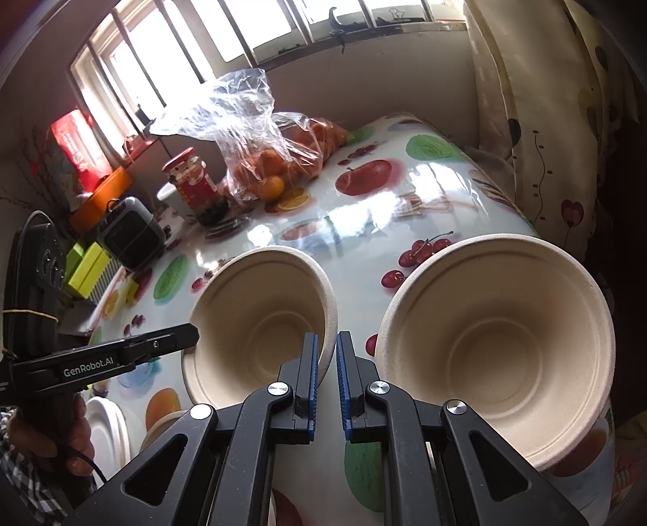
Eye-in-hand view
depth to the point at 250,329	0.197 m
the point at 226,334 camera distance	0.189 m
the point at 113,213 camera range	0.335 m
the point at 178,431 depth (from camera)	0.053 m
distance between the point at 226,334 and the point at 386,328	0.131 m
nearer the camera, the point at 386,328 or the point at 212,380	the point at 386,328
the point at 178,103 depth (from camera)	0.331 m
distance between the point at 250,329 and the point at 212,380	0.055 m
